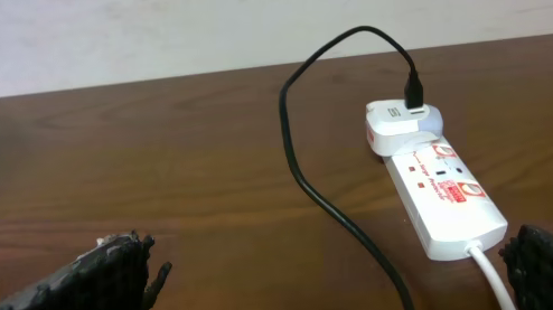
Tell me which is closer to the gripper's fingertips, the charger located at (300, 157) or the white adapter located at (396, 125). the white adapter
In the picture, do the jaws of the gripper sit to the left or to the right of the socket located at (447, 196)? left
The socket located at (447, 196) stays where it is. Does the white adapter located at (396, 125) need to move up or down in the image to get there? down
